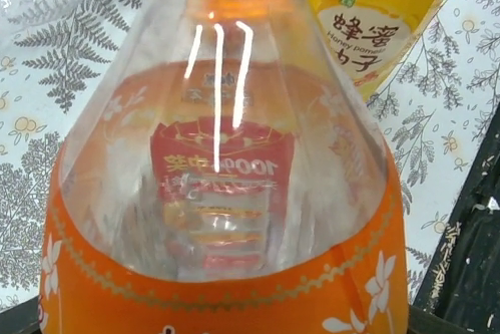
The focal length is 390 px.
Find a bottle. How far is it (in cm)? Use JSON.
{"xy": [224, 304], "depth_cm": 6.0}
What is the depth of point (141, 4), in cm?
30.6
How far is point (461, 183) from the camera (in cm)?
29.3
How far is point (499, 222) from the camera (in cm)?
29.5
